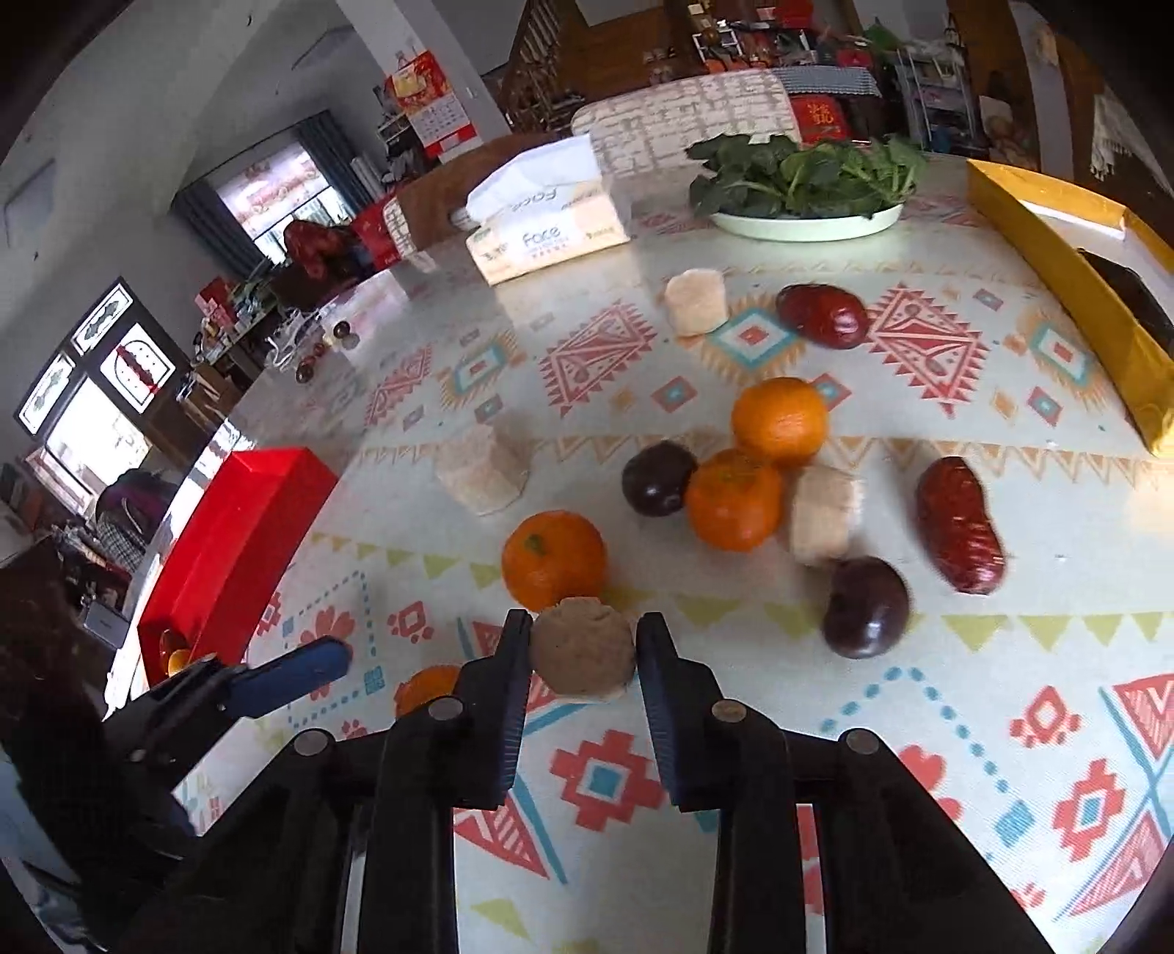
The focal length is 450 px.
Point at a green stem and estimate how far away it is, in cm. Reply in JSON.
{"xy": [535, 542], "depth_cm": 14.2}
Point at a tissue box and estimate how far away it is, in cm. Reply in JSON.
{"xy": [547, 235], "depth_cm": 33.4}
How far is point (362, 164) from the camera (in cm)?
483.7
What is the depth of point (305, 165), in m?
4.16
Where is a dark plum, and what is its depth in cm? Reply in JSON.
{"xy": [659, 479], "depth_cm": 15.2}
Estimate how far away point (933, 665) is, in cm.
9.6
